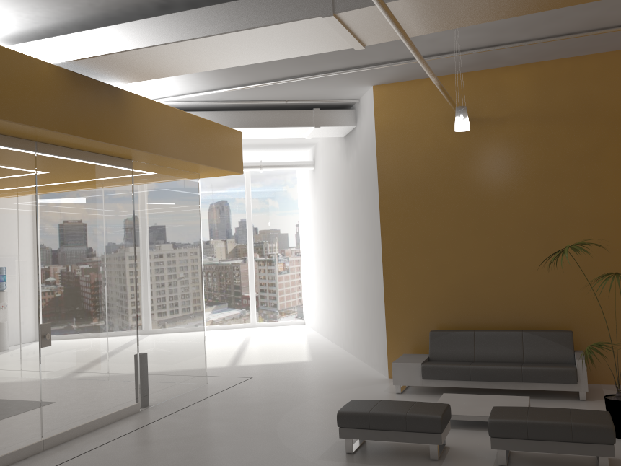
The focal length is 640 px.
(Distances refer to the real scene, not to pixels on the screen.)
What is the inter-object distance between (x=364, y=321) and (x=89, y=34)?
666cm

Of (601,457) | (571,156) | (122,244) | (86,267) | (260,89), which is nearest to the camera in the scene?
(601,457)

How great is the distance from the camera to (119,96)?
24.3 ft

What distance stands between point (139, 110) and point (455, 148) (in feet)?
15.0

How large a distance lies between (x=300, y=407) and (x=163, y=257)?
9.24 feet

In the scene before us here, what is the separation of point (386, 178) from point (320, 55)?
2.40 m

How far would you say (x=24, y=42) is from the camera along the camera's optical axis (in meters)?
6.76

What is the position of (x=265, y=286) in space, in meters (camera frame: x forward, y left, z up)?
(17.60, 1.23, -1.46)

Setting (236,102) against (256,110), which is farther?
(256,110)

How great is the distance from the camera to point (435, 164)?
9580 mm

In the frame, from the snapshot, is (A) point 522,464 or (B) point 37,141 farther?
(B) point 37,141

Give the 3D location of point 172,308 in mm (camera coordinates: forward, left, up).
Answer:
(9134, 1972, -1078)

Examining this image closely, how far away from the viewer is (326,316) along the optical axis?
1456cm

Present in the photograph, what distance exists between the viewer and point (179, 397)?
29.8 ft

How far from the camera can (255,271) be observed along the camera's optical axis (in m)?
17.6

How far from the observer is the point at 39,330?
22.2ft

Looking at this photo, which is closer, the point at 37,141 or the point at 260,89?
the point at 37,141

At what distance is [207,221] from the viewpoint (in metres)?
17.4

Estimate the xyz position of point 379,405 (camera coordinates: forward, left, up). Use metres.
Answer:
(6.35, -0.68, -1.69)

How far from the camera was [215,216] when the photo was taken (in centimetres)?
1746

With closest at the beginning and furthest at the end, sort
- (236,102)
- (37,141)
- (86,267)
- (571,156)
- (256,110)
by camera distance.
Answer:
(37,141) → (86,267) → (571,156) → (236,102) → (256,110)

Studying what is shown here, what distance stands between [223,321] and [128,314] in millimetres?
9290

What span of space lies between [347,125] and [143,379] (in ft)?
17.8
